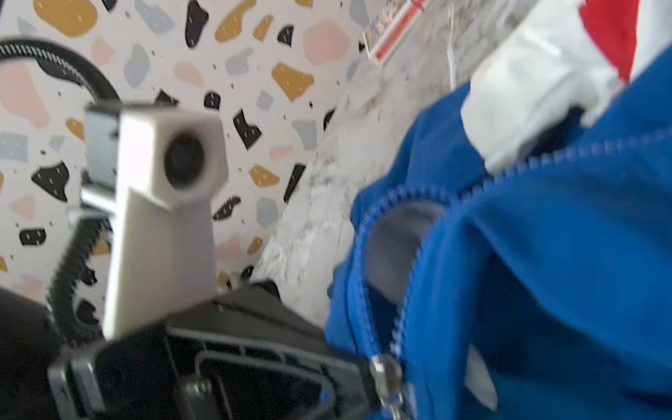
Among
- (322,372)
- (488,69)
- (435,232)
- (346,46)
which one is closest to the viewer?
(435,232)

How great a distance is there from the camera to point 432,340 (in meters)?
0.13

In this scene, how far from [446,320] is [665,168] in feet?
0.21

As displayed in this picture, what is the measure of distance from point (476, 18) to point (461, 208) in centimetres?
33.9

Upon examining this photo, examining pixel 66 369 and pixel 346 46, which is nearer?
pixel 66 369

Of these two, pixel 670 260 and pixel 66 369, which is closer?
pixel 670 260

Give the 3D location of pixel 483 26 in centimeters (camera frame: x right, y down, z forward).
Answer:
(11.9, -13.6, 40.0)

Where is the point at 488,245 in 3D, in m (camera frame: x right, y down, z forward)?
(0.037, 0.008, 0.117)

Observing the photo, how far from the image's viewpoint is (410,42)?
1.657ft

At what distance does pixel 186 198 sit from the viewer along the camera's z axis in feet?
0.63

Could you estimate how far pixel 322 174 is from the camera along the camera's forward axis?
1.857ft

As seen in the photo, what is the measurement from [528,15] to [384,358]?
29.6cm

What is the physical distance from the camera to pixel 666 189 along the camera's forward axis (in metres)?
0.11

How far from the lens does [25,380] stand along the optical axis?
21.9 cm

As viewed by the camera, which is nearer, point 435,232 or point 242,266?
point 435,232

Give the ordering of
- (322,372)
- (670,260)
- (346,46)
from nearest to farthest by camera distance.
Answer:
(670,260) < (322,372) < (346,46)

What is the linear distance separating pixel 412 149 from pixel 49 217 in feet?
1.58

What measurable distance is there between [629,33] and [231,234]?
562 mm

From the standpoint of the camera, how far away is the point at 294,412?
0.19 meters

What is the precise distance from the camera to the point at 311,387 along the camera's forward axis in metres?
0.18

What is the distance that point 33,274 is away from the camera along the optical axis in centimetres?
62.2

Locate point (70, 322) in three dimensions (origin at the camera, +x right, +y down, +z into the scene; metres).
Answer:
(-0.108, 0.044, 0.212)

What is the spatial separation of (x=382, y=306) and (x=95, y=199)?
118 millimetres
